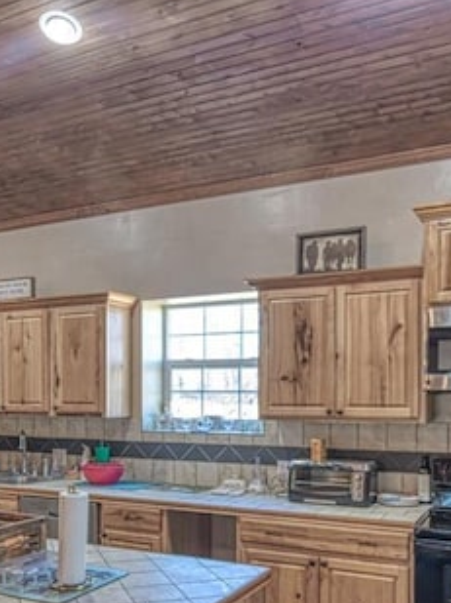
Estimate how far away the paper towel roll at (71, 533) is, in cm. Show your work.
Edge pixels: (74, 489), (71, 587)
Real size ~ 29.3 cm
Size in the image = sqrt((74 - 71)**2 + (587 - 489)**2) = 98 px
Focal length ~ 700 px
Distance from the camera = focal length * real size / size in the image = 700 * 29.3 / 98 = 209.3 cm
